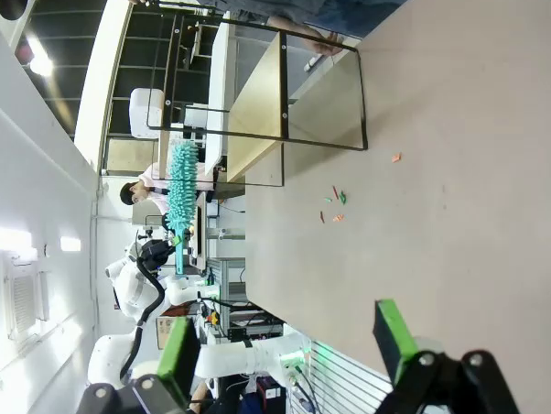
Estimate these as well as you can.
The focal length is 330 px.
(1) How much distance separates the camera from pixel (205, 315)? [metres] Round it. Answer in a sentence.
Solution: In this image, the depth of pixel (205, 315) is roughly 2.8m.
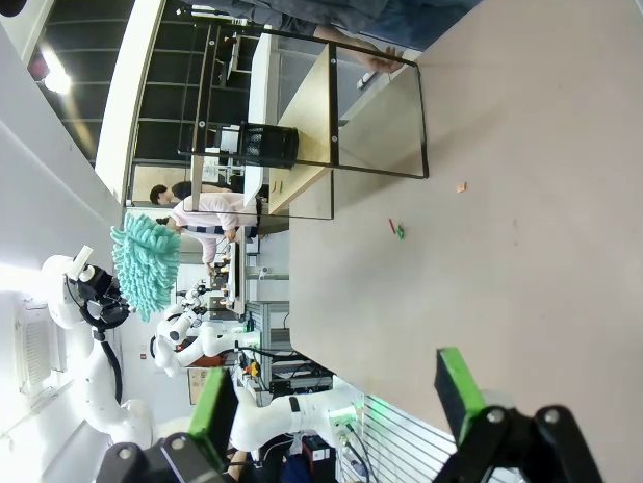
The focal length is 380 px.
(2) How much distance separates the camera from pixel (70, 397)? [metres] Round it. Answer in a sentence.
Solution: In this image, the depth of pixel (70, 397) is roughly 3.0m.
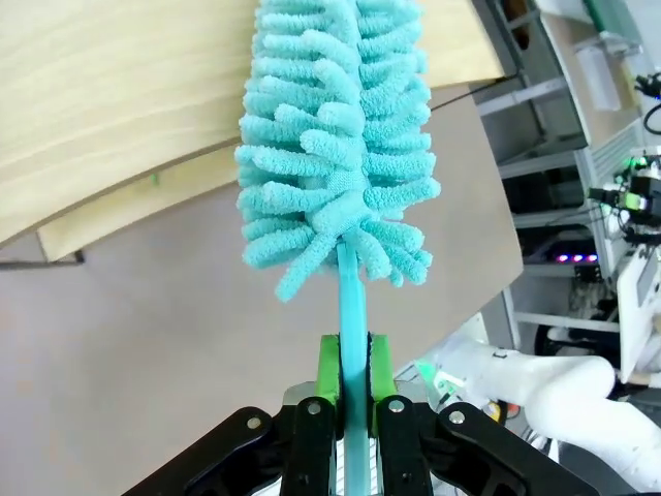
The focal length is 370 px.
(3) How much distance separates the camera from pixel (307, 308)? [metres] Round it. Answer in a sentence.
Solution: In this image, the depth of pixel (307, 308) is roughly 0.6m.
